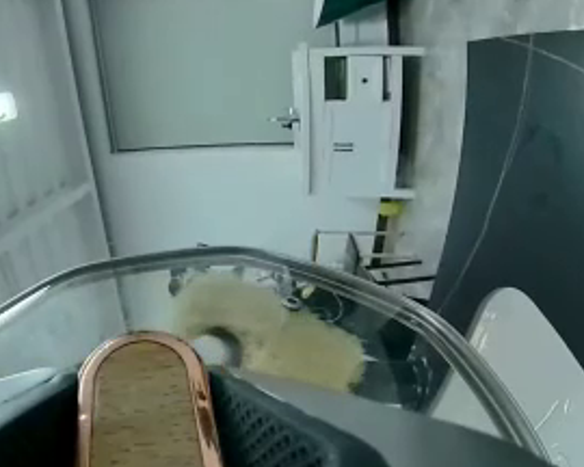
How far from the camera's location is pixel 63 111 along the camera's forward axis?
7.506 ft

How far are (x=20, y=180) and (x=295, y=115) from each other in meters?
2.237

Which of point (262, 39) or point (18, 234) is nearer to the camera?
point (18, 234)

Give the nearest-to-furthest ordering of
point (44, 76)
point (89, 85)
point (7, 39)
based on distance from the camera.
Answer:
point (7, 39), point (44, 76), point (89, 85)

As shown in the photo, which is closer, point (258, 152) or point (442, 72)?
point (442, 72)

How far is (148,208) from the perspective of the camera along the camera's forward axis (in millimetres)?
2999

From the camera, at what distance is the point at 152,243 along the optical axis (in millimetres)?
3151

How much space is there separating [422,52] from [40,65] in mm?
2895

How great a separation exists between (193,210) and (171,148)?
0.633 m

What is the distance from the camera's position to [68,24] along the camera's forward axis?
214.6cm

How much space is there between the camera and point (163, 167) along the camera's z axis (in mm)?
2837

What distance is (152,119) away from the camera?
2.703m

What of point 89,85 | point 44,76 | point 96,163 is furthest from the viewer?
point 96,163

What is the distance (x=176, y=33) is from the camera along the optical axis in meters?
2.387

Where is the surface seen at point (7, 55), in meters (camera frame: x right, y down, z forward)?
(-1.978, -1.374, 1.580)

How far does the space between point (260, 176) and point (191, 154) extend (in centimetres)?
65.0

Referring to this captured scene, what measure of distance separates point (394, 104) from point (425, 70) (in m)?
0.289

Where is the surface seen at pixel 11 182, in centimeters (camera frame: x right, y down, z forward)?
(-200.8, -37.0, 177.9)

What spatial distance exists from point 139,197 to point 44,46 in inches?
67.48

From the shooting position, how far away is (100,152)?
274.0 cm

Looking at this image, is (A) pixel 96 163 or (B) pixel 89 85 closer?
(B) pixel 89 85

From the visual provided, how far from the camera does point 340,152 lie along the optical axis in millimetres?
2253

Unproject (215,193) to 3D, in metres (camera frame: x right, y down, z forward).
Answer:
(-0.679, -0.365, 2.944)
